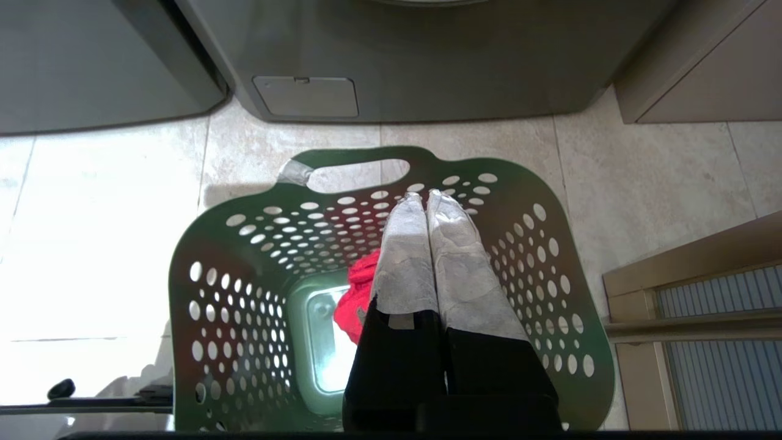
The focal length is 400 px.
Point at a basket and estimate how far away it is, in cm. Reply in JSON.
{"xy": [267, 251], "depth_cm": 50.2}
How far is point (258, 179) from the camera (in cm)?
72.5
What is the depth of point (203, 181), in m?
0.726
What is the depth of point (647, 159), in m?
0.729
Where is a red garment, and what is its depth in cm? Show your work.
Location: (354, 301)
Endpoints: (345, 331), (365, 256)
Span in the image = sqrt((365 - 345)**2 + (331 - 256)**2) = 78 px
Real span ~ 12.0 cm
Distance = focal length * real span / span in the image = 400 * 12.0 / 78 = 61.5 cm
